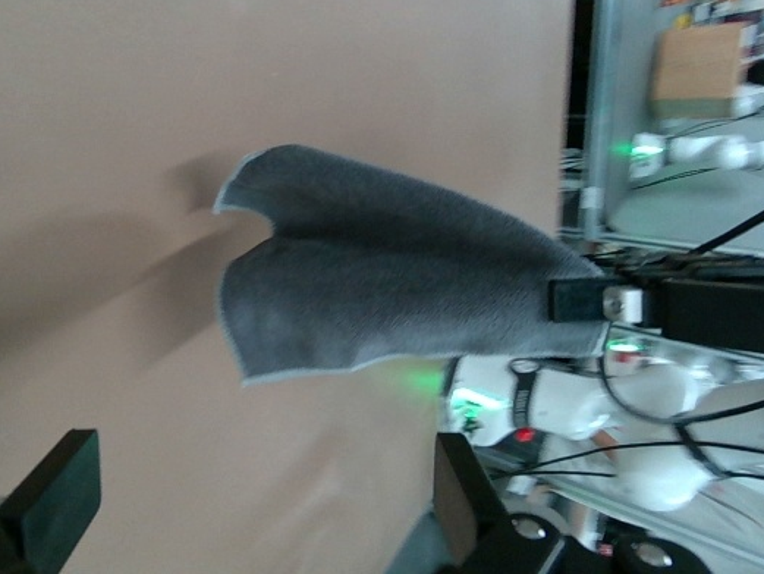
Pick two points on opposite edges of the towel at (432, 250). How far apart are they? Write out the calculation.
Actual size: about 22.4 cm
Edges: (228, 267), (557, 241)
Size in pixels = sqrt((557 - 228)^2 + (267 - 241)^2) = 330 px
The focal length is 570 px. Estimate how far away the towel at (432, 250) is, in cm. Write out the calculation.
Depth = focal length * actual size / size in pixels = 570 * 22.4 / 330 = 38.7 cm
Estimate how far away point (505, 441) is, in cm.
113.3
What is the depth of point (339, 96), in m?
0.67
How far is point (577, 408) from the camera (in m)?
1.00
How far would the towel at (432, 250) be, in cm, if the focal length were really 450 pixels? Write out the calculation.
Depth = focal length * actual size / size in pixels = 450 * 22.4 / 330 = 30.5 cm
